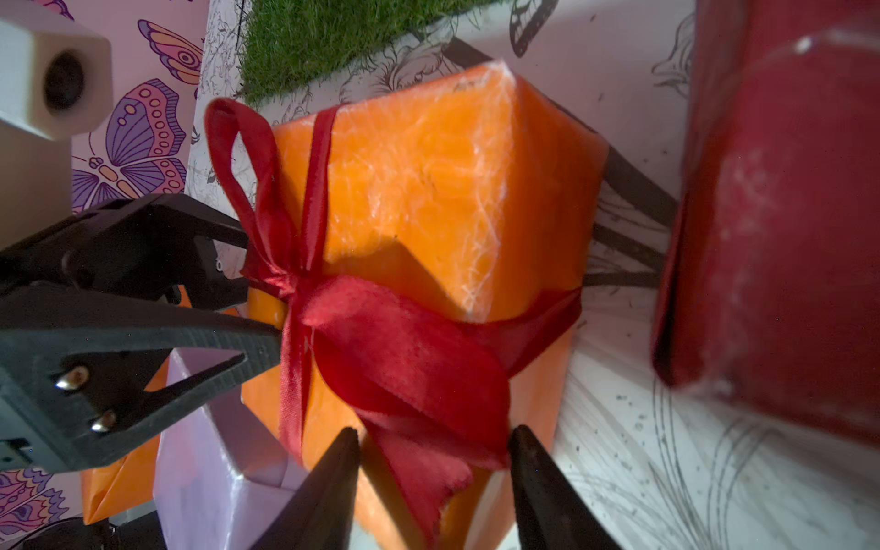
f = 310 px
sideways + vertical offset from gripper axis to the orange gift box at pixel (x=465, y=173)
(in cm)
To line the gripper up with the orange gift box at pixel (x=465, y=173) in its own frame, it should move 0.7 cm to the right and 7.4 cm up.

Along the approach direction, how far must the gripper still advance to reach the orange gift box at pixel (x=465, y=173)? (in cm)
That'd be 1.3 cm.

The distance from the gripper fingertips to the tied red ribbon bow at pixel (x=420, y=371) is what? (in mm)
About 36 mm from the tied red ribbon bow at pixel (x=420, y=371).

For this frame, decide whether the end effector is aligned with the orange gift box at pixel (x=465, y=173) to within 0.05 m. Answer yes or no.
No

